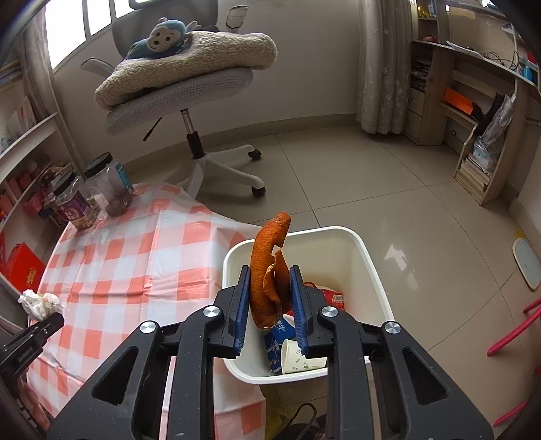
The 3D distance between the spot at [109, 167] and the orange peel at pixel [268, 267] comes to five hundred twenty-three millimetres.
From the camera, the bin at pixel [368, 260] is more distant than the orange peel at pixel [268, 267] by one hundred seventy-six millimetres.
In this image, the depth of the spot at [230, 231] is roughly four hundred twenty-two millimetres.
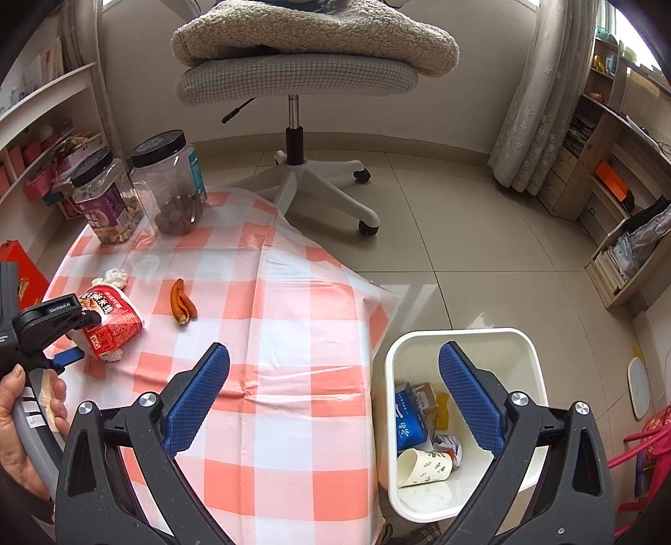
The 3D distance between the spot at [351, 201] and the spot at [291, 393] comes to five hundred seventy-nine millimetres.
From the camera, the spot at [481, 139] is more distant than the spot at [414, 256] by three hundred forty-seven millimetres.
In this image, the depth of the spot at [300, 227] is roughly seven hundred eighty-nine millimetres.
